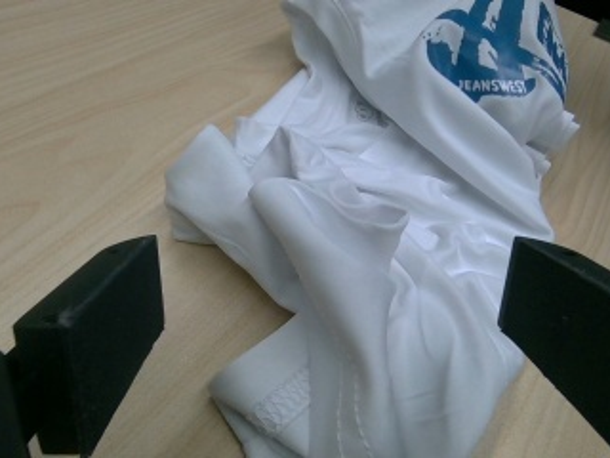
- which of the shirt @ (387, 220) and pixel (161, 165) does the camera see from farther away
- It would be pixel (161, 165).
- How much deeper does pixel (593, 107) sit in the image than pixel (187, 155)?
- 14.3 cm more distance.
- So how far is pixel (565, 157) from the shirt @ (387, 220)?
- Roughly 18.0 cm.
